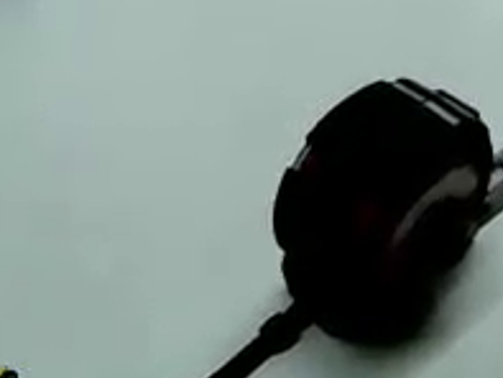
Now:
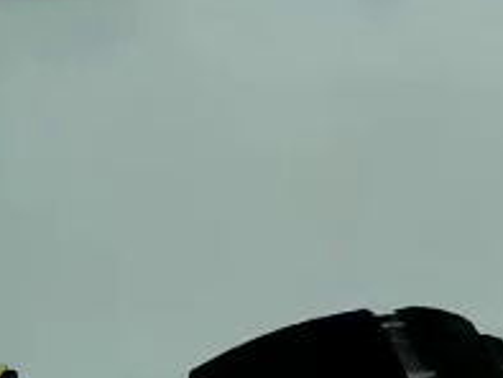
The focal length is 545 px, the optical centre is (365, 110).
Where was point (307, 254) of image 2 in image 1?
[284, 124]
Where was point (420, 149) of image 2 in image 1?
[328, 44]
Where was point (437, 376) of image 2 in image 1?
[429, 94]
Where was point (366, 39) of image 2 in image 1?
out of view
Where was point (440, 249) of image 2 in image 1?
hidden
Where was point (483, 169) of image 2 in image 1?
[378, 47]
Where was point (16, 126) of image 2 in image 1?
[12, 111]
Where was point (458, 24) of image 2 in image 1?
out of view
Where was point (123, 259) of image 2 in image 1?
[158, 166]
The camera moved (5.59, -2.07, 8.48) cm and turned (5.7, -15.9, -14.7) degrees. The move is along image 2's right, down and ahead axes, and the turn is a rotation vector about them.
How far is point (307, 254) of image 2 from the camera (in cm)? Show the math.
Same point in image 1: (284, 124)
Lens distortion: small
With the camera's turn undone = (284, 124) rotated by (-5.7, 15.9, 14.7) degrees = (427, 176)
Disparity in x = 427 − 307 = 120 px
Pixels from centre = 427 − 365 = 62 px
Depth = (focal length × move right − pixels from centre × move ahead) / disparity = (545 × 5.59 − 62 × 8.48) / 120 = (3046.55 − 525.76) / 120 = 2520.79 / 120 = 21.0 cm
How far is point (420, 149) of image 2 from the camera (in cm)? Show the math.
Same point in image 1: (328, 44)
Lens distortion: small
With the camera's turn undone = (328, 44) rotated by (-5.7, 15.9, 14.7) degrees = (491, 110)
Disparity in x = 491 − 420 = 71 px
Pixels from centre = 491 − 365 = 126 px
Depth = (focal length × move right − pixels from centre × move ahead) / disparity = (545 × 5.59 − 126 × 8.48) / 71 = (3046.55 − 1068.48) / 71 = 1978.07 / 71 = 27.9 cm
